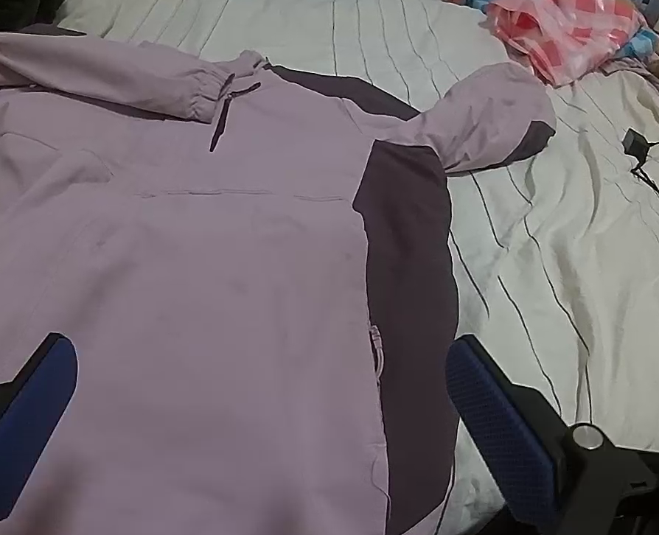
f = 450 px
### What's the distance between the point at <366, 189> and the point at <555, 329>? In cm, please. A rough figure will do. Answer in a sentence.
I get 29 cm.

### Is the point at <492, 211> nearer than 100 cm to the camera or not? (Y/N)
Y.

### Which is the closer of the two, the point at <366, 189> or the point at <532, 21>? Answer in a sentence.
It looks like the point at <366, 189> is nearer.

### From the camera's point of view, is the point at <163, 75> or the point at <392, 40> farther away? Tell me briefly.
The point at <392, 40>, by depth.

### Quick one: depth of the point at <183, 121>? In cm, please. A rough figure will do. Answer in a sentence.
I'd estimate 50 cm.

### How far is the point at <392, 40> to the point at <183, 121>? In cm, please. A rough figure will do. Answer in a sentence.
The distance is about 53 cm.

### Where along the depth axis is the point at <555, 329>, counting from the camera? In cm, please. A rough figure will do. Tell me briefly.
About 50 cm from the camera.

